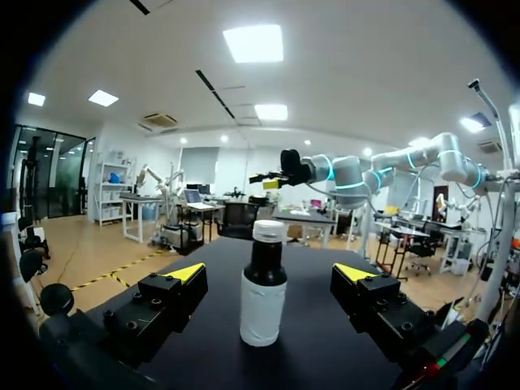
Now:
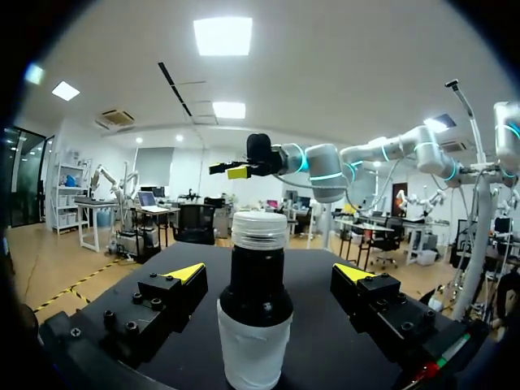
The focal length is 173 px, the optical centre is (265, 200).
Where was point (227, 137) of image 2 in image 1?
[271, 138]
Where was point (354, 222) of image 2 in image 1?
[392, 225]
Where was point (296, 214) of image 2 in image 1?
[339, 215]
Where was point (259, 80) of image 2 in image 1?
[297, 83]
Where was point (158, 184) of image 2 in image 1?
[204, 182]
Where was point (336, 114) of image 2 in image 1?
[375, 114]
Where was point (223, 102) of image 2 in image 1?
[264, 105]
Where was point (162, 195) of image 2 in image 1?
[208, 192]
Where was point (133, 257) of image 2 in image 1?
[176, 249]
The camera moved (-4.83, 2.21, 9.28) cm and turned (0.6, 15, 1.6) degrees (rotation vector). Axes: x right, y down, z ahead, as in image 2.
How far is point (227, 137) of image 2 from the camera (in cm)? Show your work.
Match in image 1: (271, 138)
Lens distortion: small
Without the rotation = (271, 138) rotated by (-0.6, -15, -1.6) degrees = (223, 139)
Disparity in x = 223 - 227 = -4 px, too small to triangulate
Depth by eye ~ 386.2 cm
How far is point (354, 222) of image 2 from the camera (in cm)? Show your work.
Match in image 1: (392, 225)
Lens distortion: too large to triangulate
Depth by eye ~ 255.2 cm
